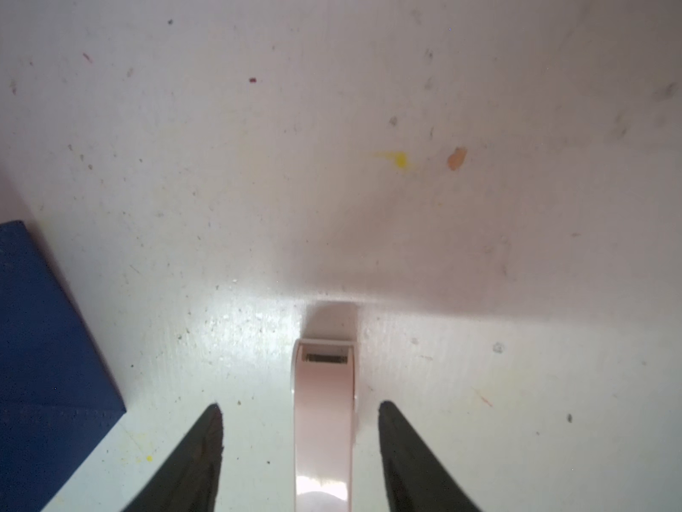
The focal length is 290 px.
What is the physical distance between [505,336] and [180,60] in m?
0.170

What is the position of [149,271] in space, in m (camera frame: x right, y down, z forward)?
(-0.092, 0.007, 0.127)

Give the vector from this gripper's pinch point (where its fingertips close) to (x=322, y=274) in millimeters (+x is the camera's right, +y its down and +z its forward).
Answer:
(3, -43, 33)

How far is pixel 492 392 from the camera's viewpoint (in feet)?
0.462

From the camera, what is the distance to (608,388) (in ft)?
0.456

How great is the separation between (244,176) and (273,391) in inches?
3.95

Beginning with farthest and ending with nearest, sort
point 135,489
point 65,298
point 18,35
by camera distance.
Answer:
1. point 135,489
2. point 65,298
3. point 18,35

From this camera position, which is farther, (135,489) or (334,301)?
(135,489)

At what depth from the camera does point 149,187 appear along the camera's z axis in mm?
116

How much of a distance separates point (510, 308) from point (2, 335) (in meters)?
0.216

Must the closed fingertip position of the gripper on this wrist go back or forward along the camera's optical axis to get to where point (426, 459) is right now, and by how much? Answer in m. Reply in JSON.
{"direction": "back", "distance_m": 0.023}

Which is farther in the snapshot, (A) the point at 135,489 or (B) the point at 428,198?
(A) the point at 135,489

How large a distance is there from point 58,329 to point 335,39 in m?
0.174

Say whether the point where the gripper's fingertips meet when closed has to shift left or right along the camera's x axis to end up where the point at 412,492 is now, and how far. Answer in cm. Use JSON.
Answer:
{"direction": "right", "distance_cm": 2.9}

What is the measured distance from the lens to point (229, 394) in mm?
146

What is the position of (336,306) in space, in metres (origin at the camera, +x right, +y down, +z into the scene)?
(-0.003, 0.022, 0.131)

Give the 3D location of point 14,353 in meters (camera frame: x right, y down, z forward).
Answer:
(-0.142, 0.040, 0.106)

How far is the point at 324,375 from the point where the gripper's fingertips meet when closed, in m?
0.019

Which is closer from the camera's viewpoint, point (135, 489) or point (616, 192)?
point (616, 192)

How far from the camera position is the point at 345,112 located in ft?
0.360

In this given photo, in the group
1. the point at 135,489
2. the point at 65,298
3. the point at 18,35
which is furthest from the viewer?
the point at 135,489

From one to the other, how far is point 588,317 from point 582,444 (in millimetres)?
60

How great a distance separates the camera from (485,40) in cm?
10.5

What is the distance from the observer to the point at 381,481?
15.8 centimetres

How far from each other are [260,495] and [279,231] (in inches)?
5.90

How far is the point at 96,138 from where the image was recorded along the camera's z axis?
0.111 metres

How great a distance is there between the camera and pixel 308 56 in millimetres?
105
